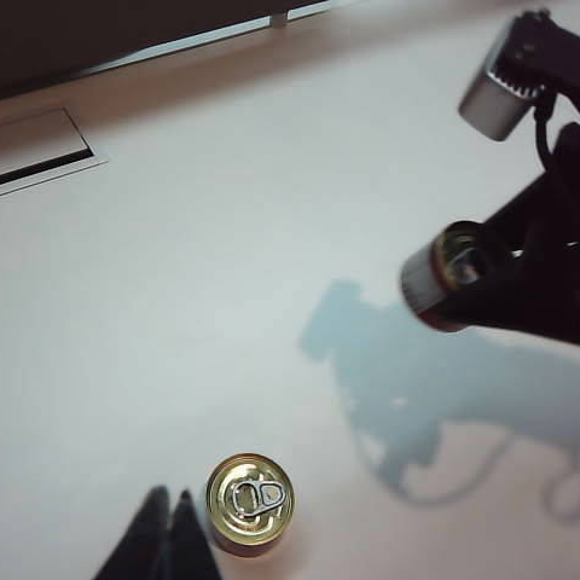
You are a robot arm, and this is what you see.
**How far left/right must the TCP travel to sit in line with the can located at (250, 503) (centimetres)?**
right by 2.2 cm

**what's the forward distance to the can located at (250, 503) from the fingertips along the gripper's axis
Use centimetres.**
around 14.6 cm

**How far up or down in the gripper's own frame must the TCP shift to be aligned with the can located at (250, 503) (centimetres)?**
down by 17.1 cm

